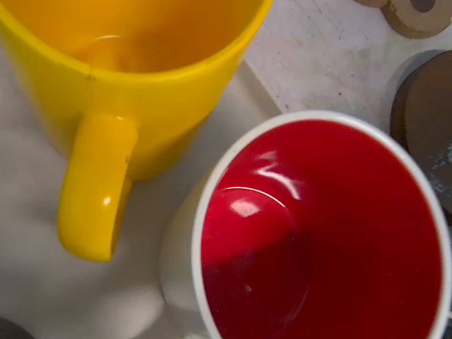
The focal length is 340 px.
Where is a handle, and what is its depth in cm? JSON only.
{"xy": [94, 194], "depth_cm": 8.9}
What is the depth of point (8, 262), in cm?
15.9
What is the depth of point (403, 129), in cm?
20.3
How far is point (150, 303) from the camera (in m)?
0.169
